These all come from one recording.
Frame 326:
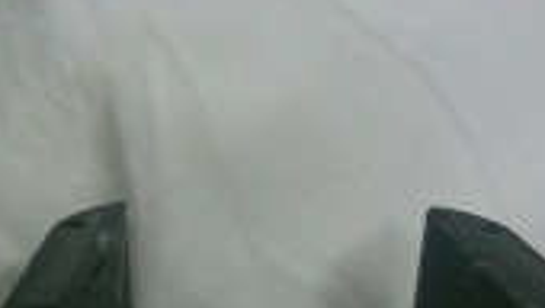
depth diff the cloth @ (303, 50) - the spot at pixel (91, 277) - 84 millimetres
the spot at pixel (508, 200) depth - 153 millimetres
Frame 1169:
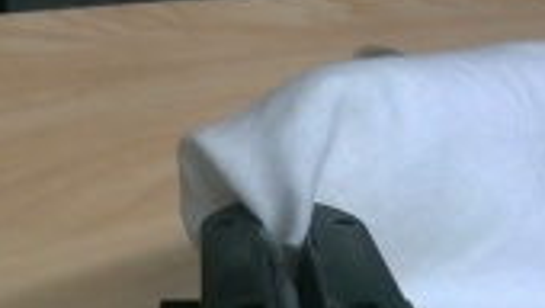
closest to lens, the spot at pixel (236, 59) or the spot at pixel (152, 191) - the spot at pixel (152, 191)
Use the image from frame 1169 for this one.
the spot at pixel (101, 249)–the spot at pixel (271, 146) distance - 165 millimetres
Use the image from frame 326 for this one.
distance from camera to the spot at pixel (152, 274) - 110 millimetres
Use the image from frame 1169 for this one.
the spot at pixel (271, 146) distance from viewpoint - 118 millimetres
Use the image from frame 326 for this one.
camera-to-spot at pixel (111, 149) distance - 125 millimetres
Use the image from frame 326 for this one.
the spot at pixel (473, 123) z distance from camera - 167 millimetres
